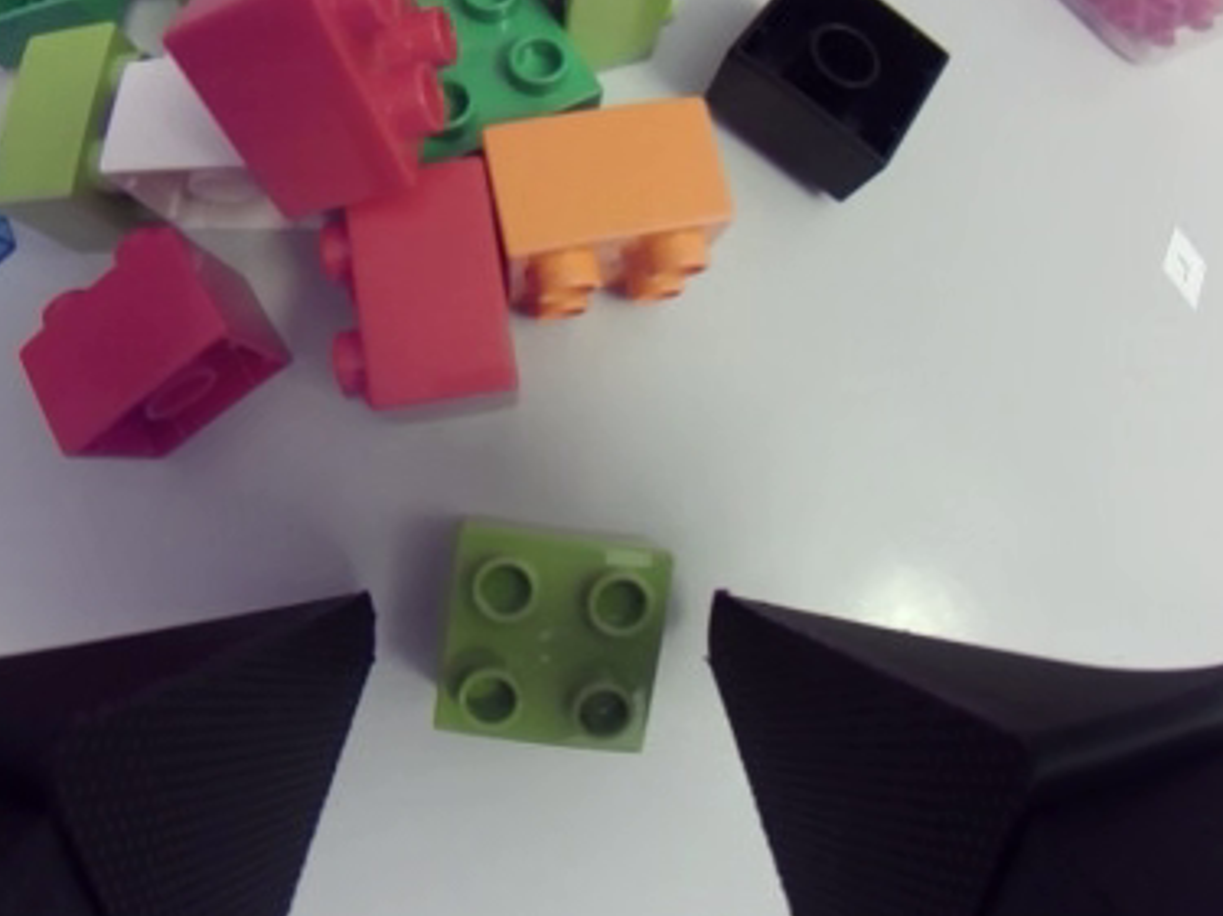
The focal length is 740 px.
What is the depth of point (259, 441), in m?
0.121
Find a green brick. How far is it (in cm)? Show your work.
Location: (556, 630)
Endpoints: (444, 621), (660, 652)
Apparent size = √((660 − 444)² + (652 − 621)²) = 218 px
Real size ≈ 3.1 cm
Depth = focal length × real size / apparent size = 740 × 3.1 / 218 = 10.5 cm
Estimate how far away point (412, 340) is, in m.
0.092
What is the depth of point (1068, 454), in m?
0.128
